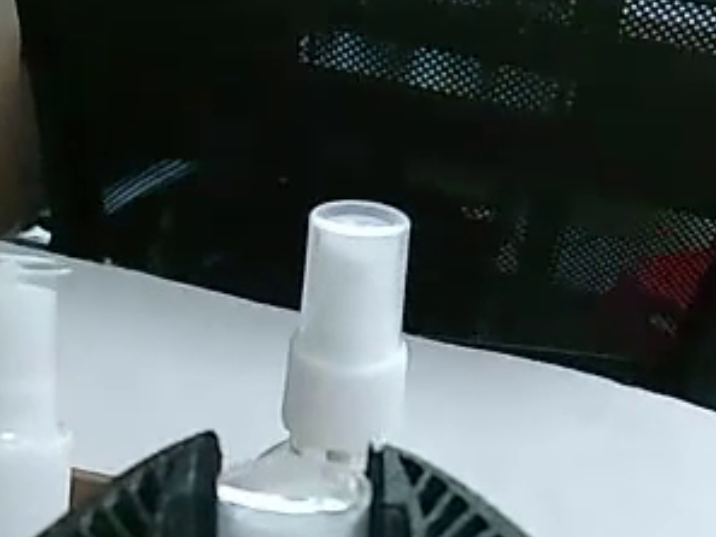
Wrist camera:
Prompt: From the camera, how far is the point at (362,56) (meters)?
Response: 0.560 meters

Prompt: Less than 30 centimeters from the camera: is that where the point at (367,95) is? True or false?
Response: false

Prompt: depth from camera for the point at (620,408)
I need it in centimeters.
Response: 45.5 centimeters

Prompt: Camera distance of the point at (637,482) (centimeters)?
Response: 40.8 centimeters

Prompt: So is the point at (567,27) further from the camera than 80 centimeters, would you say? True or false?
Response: false

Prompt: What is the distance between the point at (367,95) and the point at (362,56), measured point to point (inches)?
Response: 0.9 inches

